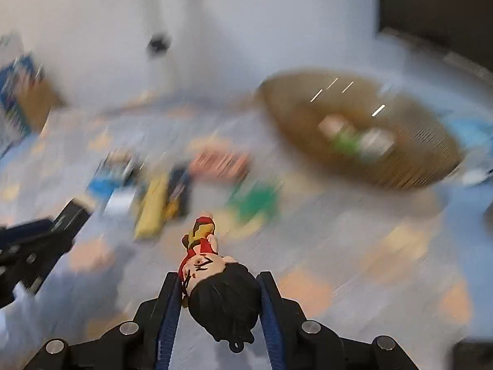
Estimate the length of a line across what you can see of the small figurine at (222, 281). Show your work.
Real size ≈ 3.2 cm
Endpoints: (188, 306), (245, 266)
Apparent size = √((245 − 188)² + (306 − 266)²) = 70 px
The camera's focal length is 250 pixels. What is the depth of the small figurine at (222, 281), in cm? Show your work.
Depth = focal length × real size / apparent size = 250 × 3.2 / 70 = 11.4 cm
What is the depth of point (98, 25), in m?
0.381
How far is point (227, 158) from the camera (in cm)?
27.5
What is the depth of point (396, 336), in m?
0.136
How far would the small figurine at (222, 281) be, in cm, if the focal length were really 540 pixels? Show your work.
Depth = focal length × real size / apparent size = 540 × 3.2 / 70 = 24.7 cm
